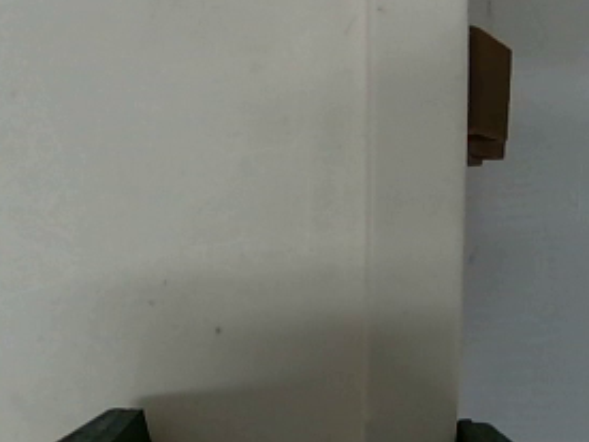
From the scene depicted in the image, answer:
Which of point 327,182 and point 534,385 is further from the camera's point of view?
point 534,385

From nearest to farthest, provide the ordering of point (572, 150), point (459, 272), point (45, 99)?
point (459, 272), point (45, 99), point (572, 150)

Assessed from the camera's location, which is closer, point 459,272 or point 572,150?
point 459,272

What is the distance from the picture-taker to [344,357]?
143 millimetres

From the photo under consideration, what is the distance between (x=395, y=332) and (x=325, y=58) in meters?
0.05

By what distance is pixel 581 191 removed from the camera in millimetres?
366

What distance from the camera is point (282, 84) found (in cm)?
14.6

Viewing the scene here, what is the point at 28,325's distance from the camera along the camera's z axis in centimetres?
15.5

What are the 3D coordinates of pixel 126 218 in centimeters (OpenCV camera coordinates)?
(-3.0, 0.0, 15.1)

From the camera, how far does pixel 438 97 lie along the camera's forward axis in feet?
0.43

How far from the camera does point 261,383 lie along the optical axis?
0.15m

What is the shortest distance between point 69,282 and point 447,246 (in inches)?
2.70

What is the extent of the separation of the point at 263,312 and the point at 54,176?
0.04 metres

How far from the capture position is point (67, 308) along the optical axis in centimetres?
15.3

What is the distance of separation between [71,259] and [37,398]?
27mm

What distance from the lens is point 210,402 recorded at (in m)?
0.15

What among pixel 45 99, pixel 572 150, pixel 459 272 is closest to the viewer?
pixel 459 272

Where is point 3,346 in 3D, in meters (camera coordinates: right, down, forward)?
(-0.054, 0.023, 0.155)

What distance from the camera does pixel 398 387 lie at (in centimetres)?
13.3

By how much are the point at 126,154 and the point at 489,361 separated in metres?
0.26

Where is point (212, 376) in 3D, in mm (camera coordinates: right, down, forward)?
(-15, 28, 148)
